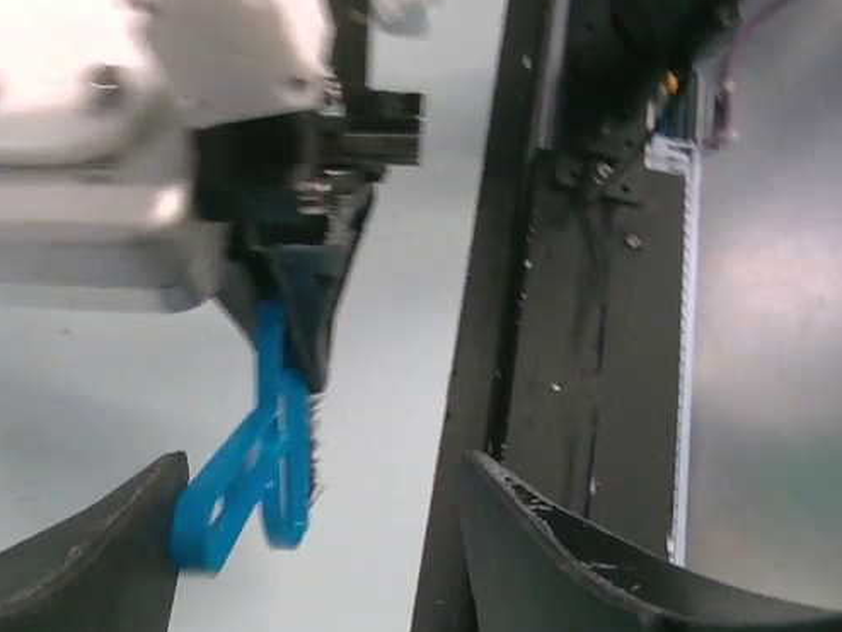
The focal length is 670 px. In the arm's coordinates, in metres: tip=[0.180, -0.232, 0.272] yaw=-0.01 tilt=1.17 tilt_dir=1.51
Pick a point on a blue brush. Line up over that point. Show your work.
Blue brush: pixel (265, 453)
Spot straight below the gripper: (296, 496)
Error right in the image: about -0.012 m
Error up in the image: about 0.008 m
Image right, in the arm's axes = (cos(yaw), sin(yaw)) = (cos(-0.01), sin(-0.01)) = (1.000, -0.010)
Image up, in the arm's axes = (-sin(yaw), cos(yaw)) = (0.010, 1.000)
Move = error right * image right + error up * image up = -0.012 * (1.000, -0.010) + 0.008 * (0.010, 1.000) = (-0.012, 0.008) m
Goal = tip + move = (0.180, -0.232) + (-0.012, 0.008) = (0.168, -0.224) m
Distance to move = sqrt((-0.012)^2 + 0.008^2) = 0.014 m
Lined up to begin with (within 0.02 m)? 0.014 < 0.02, so yes
